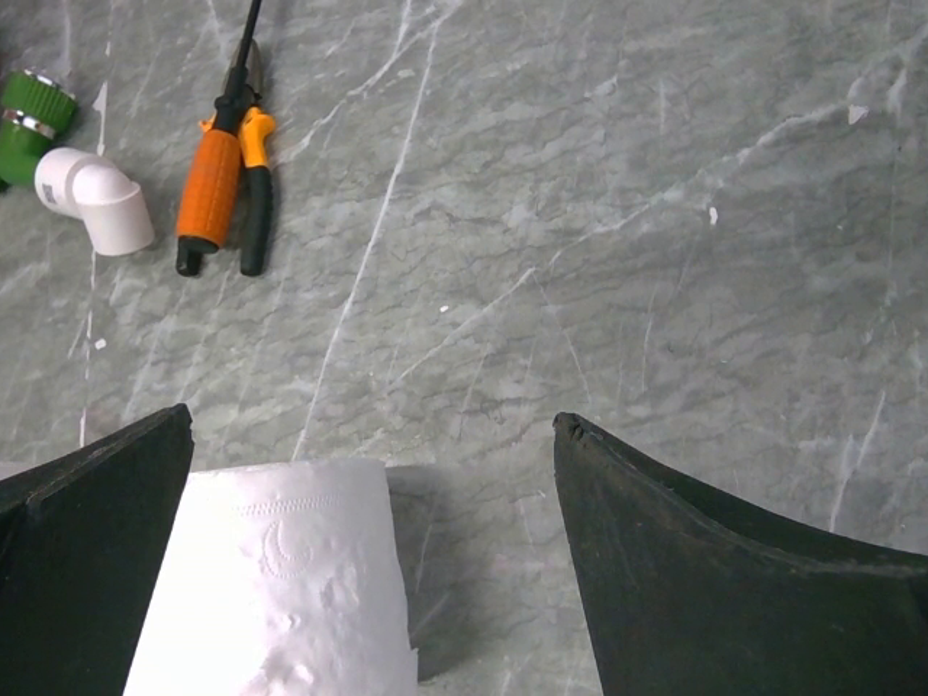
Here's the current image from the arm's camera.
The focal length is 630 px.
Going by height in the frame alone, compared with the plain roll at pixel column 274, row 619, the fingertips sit higher.
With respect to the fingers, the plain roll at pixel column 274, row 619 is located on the left.
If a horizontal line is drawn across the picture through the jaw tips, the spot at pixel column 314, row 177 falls above it.
